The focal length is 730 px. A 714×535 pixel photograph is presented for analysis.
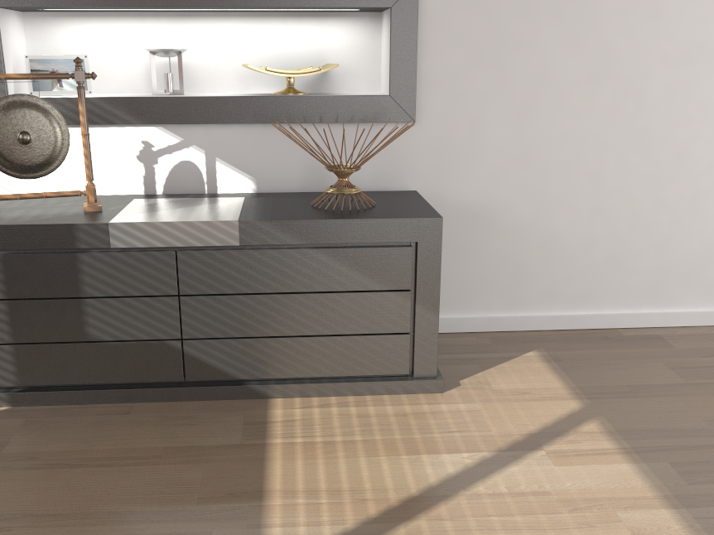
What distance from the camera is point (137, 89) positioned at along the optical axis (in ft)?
9.62

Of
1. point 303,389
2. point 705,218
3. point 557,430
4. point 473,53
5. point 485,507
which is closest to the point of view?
point 485,507

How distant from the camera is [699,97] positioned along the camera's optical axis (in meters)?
2.90

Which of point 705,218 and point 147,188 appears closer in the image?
point 147,188

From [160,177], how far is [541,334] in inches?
65.0

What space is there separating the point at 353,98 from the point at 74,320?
128 cm

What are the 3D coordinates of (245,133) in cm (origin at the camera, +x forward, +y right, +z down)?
(278, -42, -51)

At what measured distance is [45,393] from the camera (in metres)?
2.37

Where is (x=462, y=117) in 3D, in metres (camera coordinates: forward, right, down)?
(2.84, 0.40, -0.58)

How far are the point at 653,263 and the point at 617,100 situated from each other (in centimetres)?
70

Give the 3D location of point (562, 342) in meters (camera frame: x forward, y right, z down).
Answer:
(2.96, 0.82, 0.30)

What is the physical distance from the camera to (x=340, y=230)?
7.67 ft

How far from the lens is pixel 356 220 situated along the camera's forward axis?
7.66 feet

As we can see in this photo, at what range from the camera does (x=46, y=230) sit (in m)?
2.25

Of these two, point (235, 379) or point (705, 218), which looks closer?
point (235, 379)

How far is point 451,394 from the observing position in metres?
2.49

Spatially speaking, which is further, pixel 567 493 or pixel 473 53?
pixel 473 53

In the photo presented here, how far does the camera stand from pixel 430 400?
245 centimetres

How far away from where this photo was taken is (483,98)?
9.27 ft

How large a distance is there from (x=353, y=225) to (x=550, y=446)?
2.93ft

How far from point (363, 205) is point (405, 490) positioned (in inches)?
39.7

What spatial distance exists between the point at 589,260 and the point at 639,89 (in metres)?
0.69

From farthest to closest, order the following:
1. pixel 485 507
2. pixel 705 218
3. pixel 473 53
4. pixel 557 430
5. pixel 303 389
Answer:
pixel 705 218 > pixel 473 53 > pixel 303 389 > pixel 557 430 > pixel 485 507
